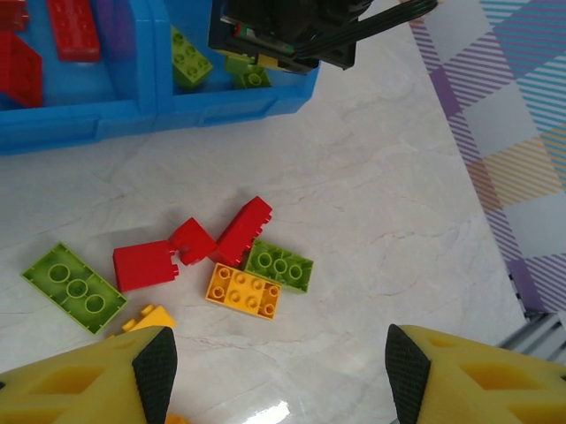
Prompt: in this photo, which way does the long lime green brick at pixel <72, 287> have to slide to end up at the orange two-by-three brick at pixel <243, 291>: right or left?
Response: Right

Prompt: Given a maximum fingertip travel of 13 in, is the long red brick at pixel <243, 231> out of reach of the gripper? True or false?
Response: False

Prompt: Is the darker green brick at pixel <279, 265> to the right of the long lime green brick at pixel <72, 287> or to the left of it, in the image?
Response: Right

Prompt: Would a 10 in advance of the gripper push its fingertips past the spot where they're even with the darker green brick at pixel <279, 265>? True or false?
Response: True

